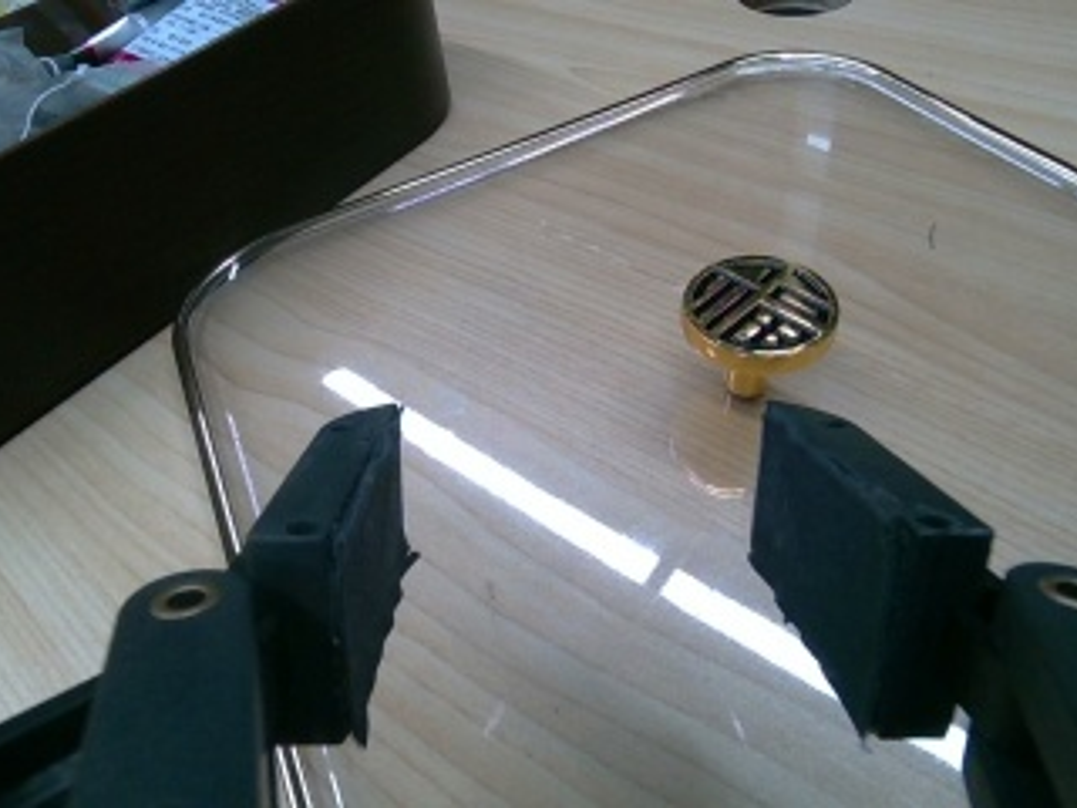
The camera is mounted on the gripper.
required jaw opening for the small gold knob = 3 cm.
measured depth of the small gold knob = 16 cm.
